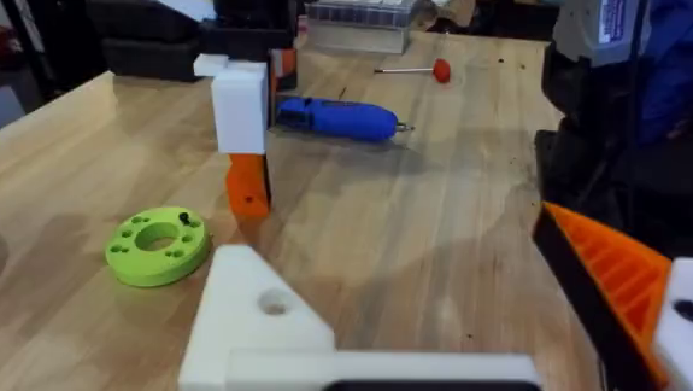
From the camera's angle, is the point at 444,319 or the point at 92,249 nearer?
the point at 444,319

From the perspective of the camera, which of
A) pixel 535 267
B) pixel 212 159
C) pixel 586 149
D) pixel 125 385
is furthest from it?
pixel 212 159

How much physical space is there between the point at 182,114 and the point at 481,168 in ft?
1.357

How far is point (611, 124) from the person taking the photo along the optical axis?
1.271ft

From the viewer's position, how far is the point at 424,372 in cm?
10.0

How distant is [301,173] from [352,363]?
41.4 cm

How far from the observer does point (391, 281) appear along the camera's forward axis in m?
0.377

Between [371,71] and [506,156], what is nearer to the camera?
[506,156]

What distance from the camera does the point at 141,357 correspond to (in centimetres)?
31.4

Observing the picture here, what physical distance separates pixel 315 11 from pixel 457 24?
870 millimetres

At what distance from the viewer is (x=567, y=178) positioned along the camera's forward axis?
1.507 ft

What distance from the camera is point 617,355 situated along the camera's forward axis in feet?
0.569

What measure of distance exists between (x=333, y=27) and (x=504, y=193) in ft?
1.637

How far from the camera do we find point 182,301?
35.6 cm

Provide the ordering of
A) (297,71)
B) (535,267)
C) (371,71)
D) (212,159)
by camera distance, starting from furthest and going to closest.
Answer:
(371,71) > (297,71) > (212,159) > (535,267)

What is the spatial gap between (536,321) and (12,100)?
60.91 inches

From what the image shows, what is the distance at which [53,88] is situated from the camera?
7.636 feet

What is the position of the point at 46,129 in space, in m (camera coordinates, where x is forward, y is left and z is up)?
(0.583, 0.408, 0.089)

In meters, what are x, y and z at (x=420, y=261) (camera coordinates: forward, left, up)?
(0.398, -0.066, -0.059)

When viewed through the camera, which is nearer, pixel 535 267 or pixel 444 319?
pixel 444 319

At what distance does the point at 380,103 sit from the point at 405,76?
111 millimetres

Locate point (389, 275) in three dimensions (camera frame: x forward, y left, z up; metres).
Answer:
(0.382, -0.038, -0.070)

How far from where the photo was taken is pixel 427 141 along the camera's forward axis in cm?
56.8
